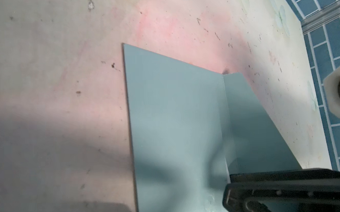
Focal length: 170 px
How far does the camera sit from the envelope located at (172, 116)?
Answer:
Approximately 129mm
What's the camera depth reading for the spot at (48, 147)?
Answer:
Approximately 80mm
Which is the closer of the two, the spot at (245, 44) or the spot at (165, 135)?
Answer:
The spot at (165, 135)
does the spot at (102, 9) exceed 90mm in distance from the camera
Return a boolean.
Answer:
True
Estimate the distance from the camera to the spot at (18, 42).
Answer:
Approximately 86mm
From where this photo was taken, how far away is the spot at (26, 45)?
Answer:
Approximately 88mm
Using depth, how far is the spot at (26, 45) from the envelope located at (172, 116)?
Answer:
Approximately 88mm
